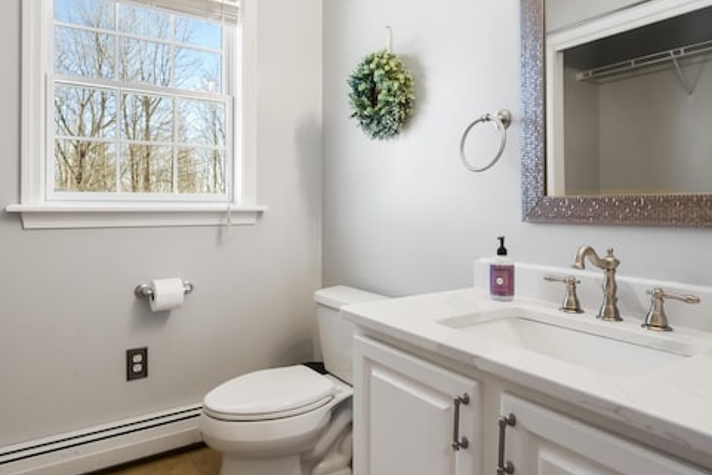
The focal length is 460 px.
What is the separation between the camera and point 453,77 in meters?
1.67

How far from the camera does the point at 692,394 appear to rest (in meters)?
0.70

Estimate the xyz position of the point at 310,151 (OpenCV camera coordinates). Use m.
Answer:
(-0.24, -0.44, 2.36)

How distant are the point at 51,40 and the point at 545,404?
208 centimetres

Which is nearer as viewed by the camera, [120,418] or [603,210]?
[603,210]

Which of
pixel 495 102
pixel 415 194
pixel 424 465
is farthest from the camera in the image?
pixel 415 194

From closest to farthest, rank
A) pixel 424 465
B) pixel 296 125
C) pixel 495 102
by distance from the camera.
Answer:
1. pixel 424 465
2. pixel 495 102
3. pixel 296 125

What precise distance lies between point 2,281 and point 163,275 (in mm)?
573

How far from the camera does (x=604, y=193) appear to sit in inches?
50.3

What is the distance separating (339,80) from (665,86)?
143cm

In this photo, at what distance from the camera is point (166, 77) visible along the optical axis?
79.7 inches

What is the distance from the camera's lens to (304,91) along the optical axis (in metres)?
2.33

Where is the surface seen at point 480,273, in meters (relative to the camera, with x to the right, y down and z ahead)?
(0.40, 0.11, 1.53)

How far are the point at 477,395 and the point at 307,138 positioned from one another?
1.72 metres

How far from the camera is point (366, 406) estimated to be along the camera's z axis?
1.19 meters

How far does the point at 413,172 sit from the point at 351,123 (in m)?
0.49

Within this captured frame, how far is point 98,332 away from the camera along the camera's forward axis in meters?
1.84

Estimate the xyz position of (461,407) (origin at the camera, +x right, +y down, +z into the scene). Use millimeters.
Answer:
(203, 332, 934)

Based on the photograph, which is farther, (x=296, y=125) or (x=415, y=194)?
(x=296, y=125)

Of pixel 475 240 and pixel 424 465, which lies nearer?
pixel 424 465

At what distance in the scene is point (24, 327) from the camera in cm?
169

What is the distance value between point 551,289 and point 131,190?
5.55ft

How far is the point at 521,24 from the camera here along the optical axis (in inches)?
56.3
